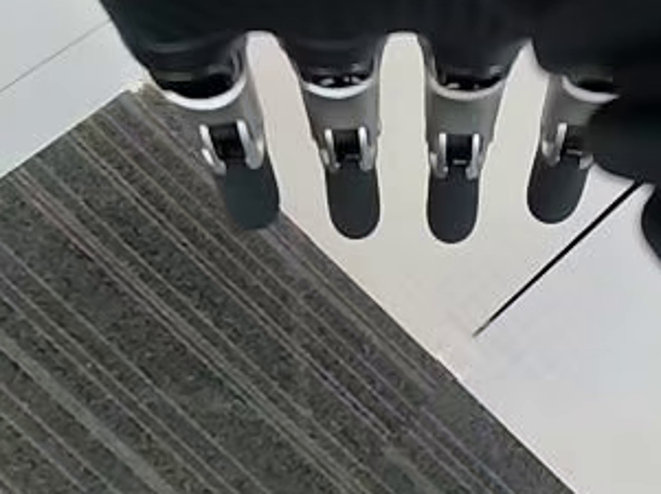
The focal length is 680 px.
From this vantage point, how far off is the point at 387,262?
618 millimeters

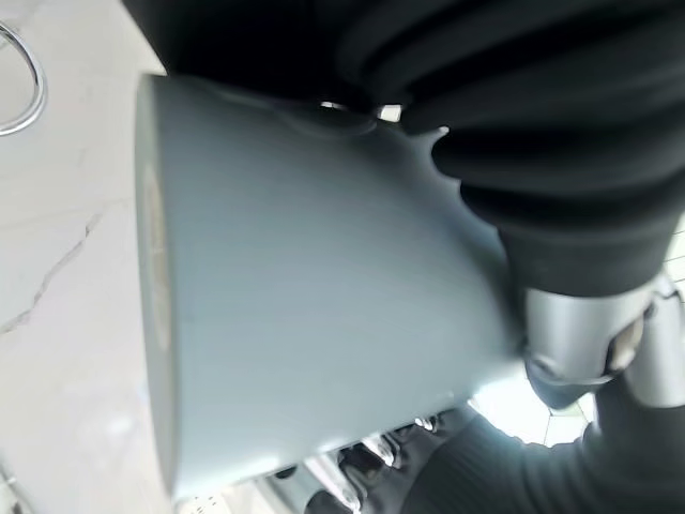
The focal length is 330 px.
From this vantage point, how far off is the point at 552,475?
146 millimeters

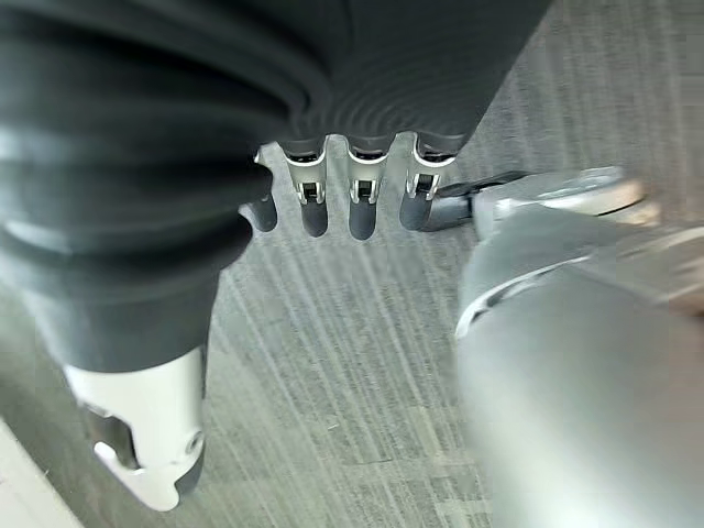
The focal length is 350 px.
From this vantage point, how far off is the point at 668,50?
466 millimeters

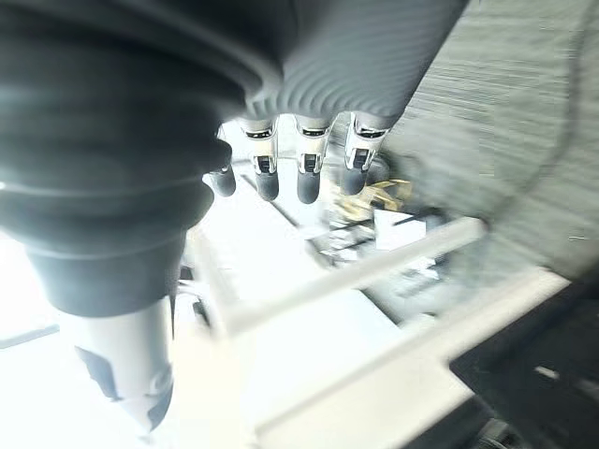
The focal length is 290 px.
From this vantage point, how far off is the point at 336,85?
78 millimeters

